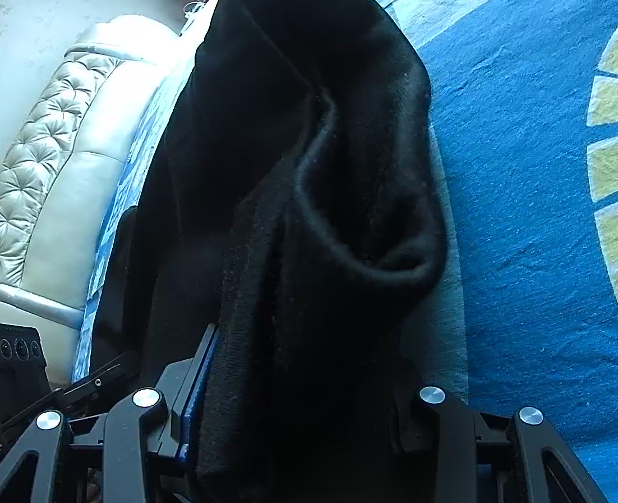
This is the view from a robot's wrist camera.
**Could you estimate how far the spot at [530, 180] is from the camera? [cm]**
Looks like 8.9 cm.

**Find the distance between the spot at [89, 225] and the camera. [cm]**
About 103.8 cm from the camera.

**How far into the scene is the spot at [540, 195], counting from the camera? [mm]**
It's about 85 mm away.

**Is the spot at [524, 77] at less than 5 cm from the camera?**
No.

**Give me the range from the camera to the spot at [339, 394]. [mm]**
87 mm.

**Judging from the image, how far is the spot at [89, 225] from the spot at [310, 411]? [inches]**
~48.5 in

